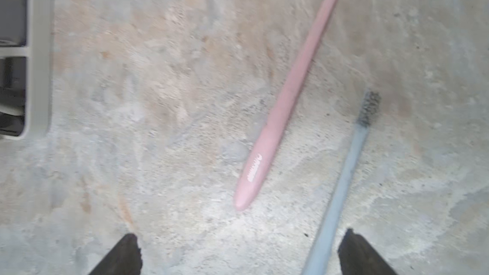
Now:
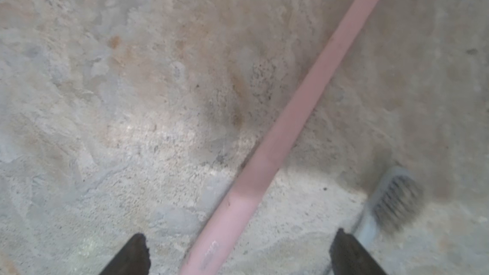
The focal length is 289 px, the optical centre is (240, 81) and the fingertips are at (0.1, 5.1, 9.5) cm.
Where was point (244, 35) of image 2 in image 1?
[272, 24]
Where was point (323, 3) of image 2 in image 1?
[312, 2]
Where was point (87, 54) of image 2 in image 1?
[190, 47]
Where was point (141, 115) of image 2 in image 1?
[216, 79]
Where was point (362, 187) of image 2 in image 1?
[351, 110]
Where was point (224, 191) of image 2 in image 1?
[263, 125]
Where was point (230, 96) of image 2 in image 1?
[266, 60]
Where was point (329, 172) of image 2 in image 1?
[329, 102]
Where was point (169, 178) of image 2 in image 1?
[231, 120]
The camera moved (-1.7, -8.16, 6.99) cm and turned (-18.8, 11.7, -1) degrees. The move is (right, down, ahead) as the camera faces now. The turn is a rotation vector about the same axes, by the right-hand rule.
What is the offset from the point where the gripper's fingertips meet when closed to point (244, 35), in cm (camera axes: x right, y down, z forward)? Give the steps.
Same point in image 1: (272, 24)
Lens distortion: small
Without the rotation = (272, 24) rotated by (18.8, -11.7, 1) degrees = (215, -85)
Disparity in y = -85 - 35 = -120 px
Pixels from centre = -85 - 81 = -166 px
Depth = (focal length × move down - pixels from centre × move ahead) / disparity = (289 × (-8.16) - (-166) × 6.99) / (-120) = (-2358.24 - (-1160.34)) / (-120) = -1197.9 / (-120) = 10.0 cm
Right of the camera = (x - centre x) × depth / focal length = (244 - 240) × 10.0 / 289 = 0.1 cm
Down from the camera = (y - centre y) × depth / focal length = (35 - 81) × 10.0 / 289 = -1.6 cm
From the fingertips = (right, down, depth) - fingertips = (0.1, -1.6, 10.0) - (0.1, 5.1, 9.5) = (0.0, -6.7, 0.5) cm
Between the fingers? no
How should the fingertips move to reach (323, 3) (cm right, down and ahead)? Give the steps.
Same point in image 1: (312, 2)
Lens distortion: small
Without the rotation = (312, 2) rotated by (18.8, -11.7, 1) degrees = (260, -109)
Disparity in y = -109 - 3 = -112 px
Pixels from centre = -109 - 81 = -190 px
Depth = (focal length × move down - pixels from centre × move ahead) / disparity = (289 × (-8.16) - (-190) × 6.99) / (-112) = (-2358.24 - (-1328.1)) / (-112) = -1030.14 / (-112) = 9.2 cm
Right of the camera ≈ 2.6 cm
Down from the camera ≈ -2.3 cm
From the fingertips = (right, down, depth) - fingertips = (2.6, -2.3, 9.2) - (0.1, 5.1, 9.5) = (2.5, -7.4, -0.3) cm
Between the fingers? no
